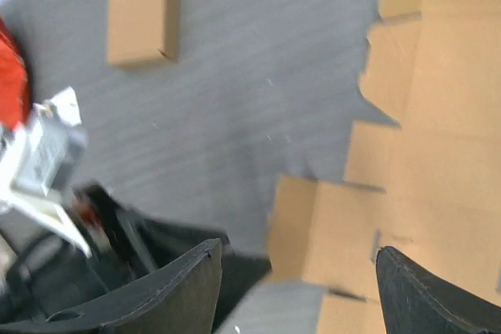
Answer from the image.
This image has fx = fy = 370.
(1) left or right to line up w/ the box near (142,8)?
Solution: Left.
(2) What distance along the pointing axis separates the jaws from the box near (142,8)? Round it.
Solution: 35 centimeters.
